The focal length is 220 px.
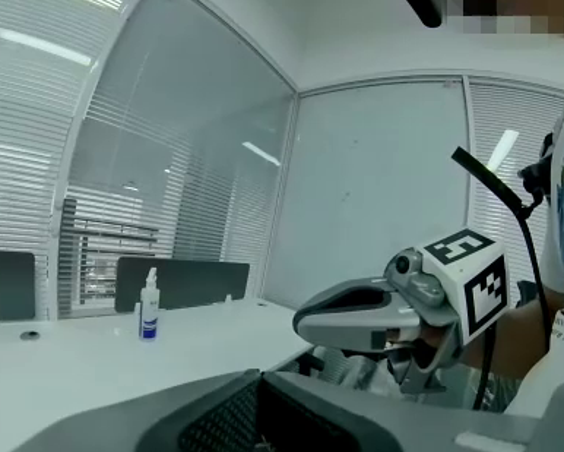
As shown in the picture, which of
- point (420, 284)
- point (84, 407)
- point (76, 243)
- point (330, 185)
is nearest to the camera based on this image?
point (420, 284)

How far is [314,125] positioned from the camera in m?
1.59

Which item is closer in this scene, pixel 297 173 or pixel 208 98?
pixel 208 98

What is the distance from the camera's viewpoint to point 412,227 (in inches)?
45.12

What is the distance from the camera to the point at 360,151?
4.544 ft

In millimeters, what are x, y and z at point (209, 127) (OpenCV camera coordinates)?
(-370, -529, 1115)

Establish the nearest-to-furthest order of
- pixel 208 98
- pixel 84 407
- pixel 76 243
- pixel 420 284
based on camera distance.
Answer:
pixel 420 284, pixel 84 407, pixel 76 243, pixel 208 98

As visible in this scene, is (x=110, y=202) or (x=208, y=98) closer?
(x=110, y=202)

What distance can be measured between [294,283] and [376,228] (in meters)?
0.62

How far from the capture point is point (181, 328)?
0.78 metres

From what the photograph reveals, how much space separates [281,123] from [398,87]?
83.7 cm

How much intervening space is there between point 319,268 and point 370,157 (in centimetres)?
76.1

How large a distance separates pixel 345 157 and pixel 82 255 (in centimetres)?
150.0

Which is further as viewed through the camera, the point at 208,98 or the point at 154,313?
the point at 208,98

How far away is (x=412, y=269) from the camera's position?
209mm

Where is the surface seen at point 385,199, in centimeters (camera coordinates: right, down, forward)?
(59.4, -16.3, 125.1)

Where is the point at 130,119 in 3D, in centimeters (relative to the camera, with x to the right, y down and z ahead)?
(-61.2, -47.4, 78.4)

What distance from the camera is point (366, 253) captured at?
1245 millimetres

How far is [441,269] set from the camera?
17.9 centimetres

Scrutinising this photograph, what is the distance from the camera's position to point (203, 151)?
1096 mm

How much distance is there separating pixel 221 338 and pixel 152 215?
61.1 cm

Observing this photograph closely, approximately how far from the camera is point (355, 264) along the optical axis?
1.26m

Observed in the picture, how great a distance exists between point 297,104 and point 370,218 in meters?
1.07
